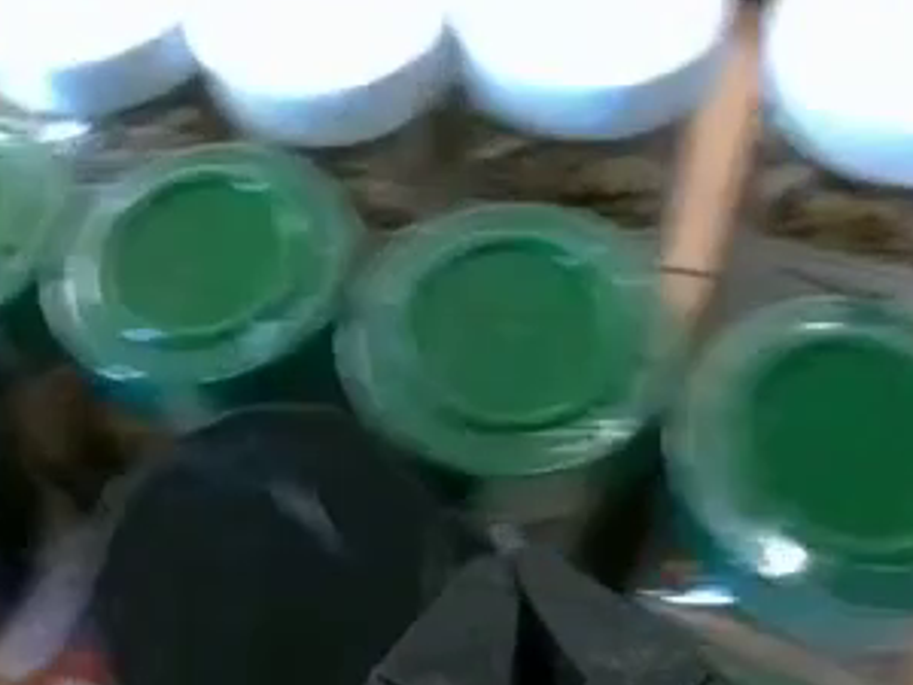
Which side of the green lid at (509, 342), right or left in the camera view, faces away from the green-lidded jar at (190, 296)?
=> Right
The green lid is not as close as the green-lidded jar to which side edge of the photo, right or left?
=> Left
